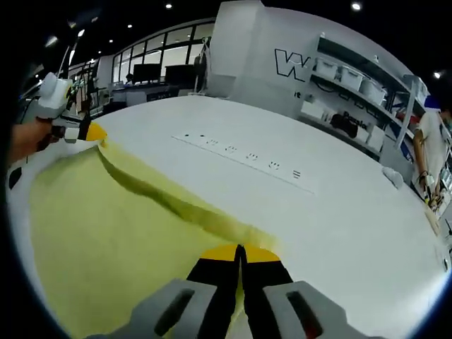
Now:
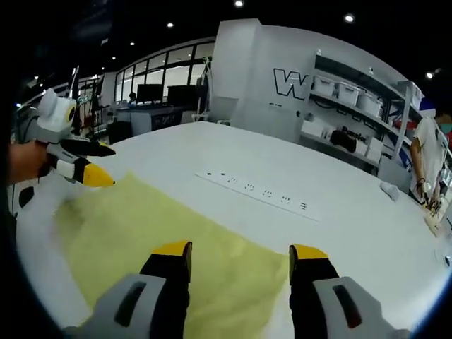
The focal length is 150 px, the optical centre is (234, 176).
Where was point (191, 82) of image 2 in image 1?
[190, 62]
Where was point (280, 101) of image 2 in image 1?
[280, 81]
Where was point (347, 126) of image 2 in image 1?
[349, 111]
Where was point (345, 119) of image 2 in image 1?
[346, 104]
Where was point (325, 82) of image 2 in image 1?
[327, 65]
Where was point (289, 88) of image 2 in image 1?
[290, 69]
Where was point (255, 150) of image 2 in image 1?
[246, 119]
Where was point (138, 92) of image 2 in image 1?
[135, 72]
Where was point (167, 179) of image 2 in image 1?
[142, 141]
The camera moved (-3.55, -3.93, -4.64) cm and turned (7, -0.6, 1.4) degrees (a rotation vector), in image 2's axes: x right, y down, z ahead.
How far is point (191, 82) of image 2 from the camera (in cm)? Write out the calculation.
Match in image 1: (190, 62)
Lens distortion: too large to triangulate
Depth by eye ≈ 294.8 cm
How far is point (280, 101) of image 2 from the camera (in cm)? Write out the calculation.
Match in image 1: (280, 81)
Lens distortion: too large to triangulate
Depth by eye ≈ 210.1 cm
